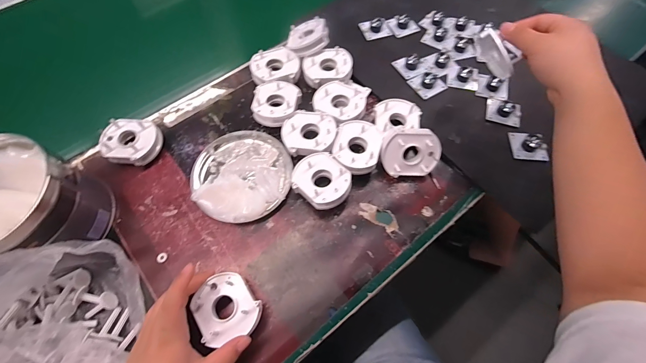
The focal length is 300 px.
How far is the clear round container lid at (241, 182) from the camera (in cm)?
39.0
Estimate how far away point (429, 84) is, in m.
0.436
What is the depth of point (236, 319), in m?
0.308
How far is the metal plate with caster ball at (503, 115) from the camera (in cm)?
42.3
